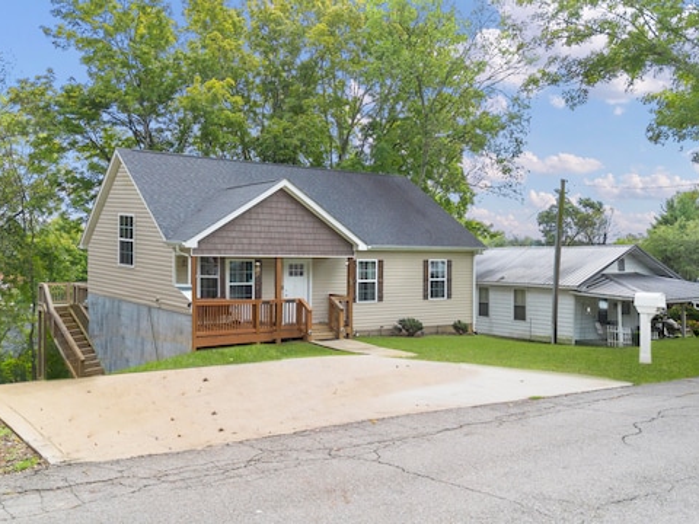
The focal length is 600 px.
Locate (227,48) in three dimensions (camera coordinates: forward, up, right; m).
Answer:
(28.87, 10.27, -5.87)

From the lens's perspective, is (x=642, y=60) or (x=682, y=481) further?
(x=642, y=60)

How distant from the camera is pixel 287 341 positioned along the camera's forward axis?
16473 mm

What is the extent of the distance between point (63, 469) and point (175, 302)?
9822 millimetres

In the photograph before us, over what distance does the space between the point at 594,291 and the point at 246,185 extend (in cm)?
1395

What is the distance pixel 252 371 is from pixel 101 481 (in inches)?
252

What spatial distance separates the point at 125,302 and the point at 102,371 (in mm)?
2201

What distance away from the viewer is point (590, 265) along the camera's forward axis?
25.1 metres

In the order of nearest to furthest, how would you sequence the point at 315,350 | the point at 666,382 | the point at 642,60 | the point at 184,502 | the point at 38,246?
the point at 184,502 → the point at 666,382 → the point at 315,350 → the point at 642,60 → the point at 38,246

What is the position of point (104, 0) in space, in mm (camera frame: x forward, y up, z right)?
(26874, 11787, -11072)

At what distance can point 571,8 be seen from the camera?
727 inches

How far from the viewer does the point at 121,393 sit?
982 centimetres

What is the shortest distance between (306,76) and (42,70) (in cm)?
1233

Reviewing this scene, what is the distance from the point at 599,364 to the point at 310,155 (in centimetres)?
1897

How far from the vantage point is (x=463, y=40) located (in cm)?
2798

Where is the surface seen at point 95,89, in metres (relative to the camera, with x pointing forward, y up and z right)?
(25.41, 7.36, -10.85)

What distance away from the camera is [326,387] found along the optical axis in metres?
10.5

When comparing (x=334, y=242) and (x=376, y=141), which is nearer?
(x=334, y=242)

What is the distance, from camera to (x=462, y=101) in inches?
1143

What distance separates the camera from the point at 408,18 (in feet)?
88.8

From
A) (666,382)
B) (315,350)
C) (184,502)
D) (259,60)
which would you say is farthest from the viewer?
(259,60)

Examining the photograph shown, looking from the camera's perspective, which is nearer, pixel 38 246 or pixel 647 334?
pixel 647 334

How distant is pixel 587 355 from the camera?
16003 mm
